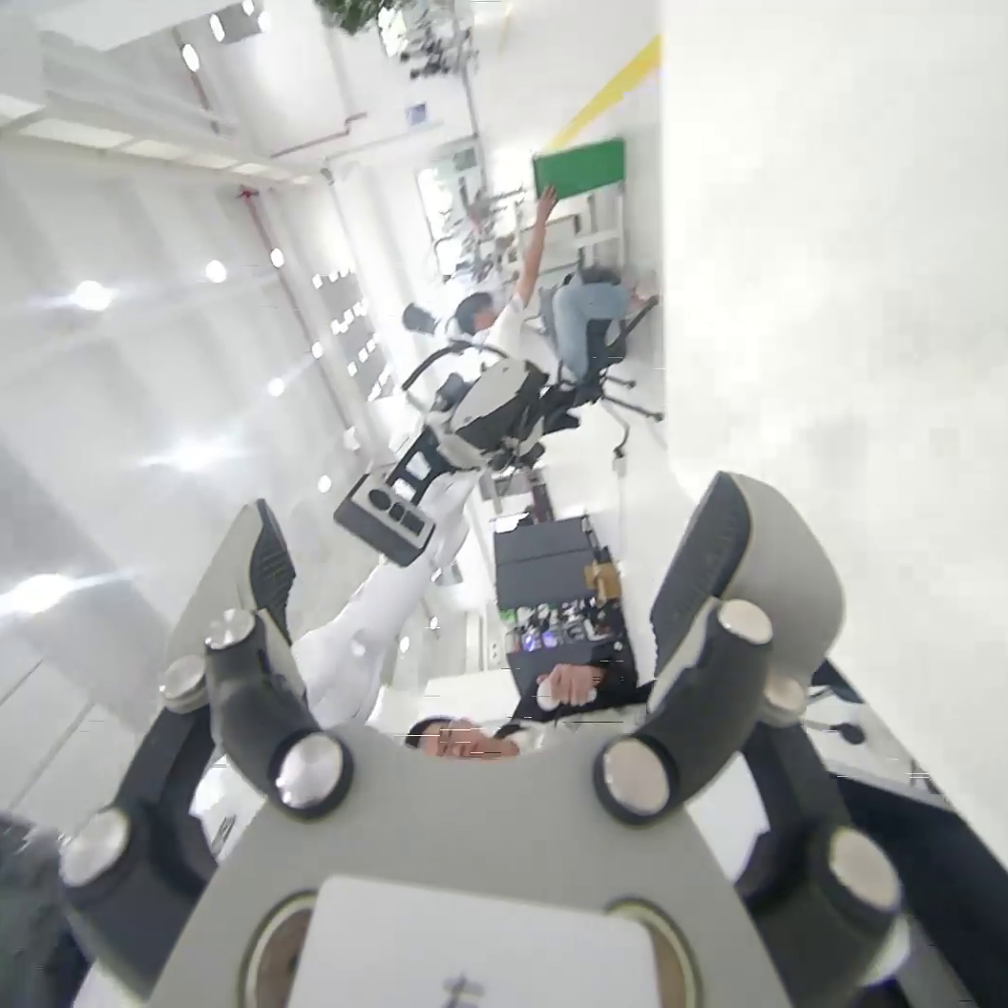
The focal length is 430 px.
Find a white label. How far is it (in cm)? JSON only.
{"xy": [383, 943], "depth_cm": 4.6}
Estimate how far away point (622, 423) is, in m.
3.44
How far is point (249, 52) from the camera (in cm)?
509.0
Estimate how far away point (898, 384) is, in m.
0.25
